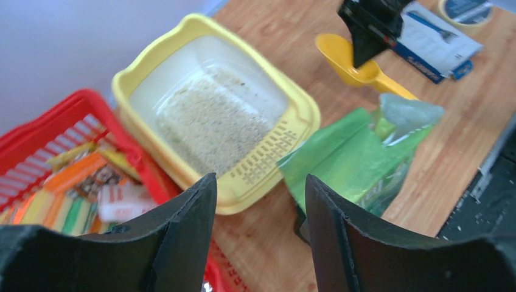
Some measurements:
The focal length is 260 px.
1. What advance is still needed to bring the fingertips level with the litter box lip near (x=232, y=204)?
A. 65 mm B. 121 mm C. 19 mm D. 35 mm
B
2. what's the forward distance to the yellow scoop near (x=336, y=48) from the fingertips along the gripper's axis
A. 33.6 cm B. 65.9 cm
A
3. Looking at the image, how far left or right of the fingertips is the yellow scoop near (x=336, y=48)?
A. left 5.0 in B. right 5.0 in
B
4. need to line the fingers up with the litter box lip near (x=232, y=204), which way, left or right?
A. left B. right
A
